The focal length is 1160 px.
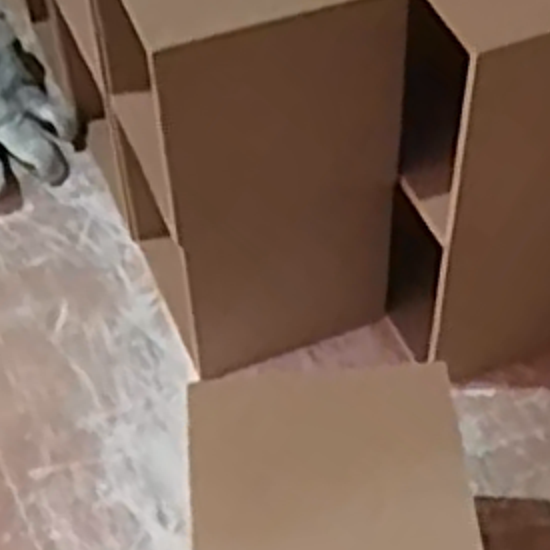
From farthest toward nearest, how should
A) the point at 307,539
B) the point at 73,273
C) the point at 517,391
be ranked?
the point at 73,273
the point at 517,391
the point at 307,539

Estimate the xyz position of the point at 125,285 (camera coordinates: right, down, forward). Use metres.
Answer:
(-0.085, 0.006, 0.660)

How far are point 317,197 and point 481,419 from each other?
14.5 cm

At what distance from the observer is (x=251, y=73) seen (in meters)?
0.482

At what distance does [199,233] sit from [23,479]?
0.506 feet

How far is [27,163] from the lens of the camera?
2.336 ft

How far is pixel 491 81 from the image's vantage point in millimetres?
451

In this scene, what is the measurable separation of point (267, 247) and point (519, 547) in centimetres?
18.7

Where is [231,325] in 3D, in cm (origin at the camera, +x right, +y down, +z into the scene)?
(-2.3, 2.6, 60.5)

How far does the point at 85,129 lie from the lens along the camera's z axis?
0.726 meters

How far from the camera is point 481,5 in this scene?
46.6 cm

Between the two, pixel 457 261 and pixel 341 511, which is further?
pixel 457 261

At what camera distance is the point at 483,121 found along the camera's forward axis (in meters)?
0.467

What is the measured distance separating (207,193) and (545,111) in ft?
0.498

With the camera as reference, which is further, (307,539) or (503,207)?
(503,207)

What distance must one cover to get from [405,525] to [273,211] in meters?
0.180

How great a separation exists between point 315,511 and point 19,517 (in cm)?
19.4

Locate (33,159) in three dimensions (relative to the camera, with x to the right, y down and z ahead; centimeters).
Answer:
(-14.7, -7.0, 71.4)

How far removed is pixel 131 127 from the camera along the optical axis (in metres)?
0.597

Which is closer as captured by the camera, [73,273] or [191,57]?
[191,57]

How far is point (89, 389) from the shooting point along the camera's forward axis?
0.613 metres

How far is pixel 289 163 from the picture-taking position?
52.9cm

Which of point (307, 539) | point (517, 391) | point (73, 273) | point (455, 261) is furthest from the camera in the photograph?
point (73, 273)
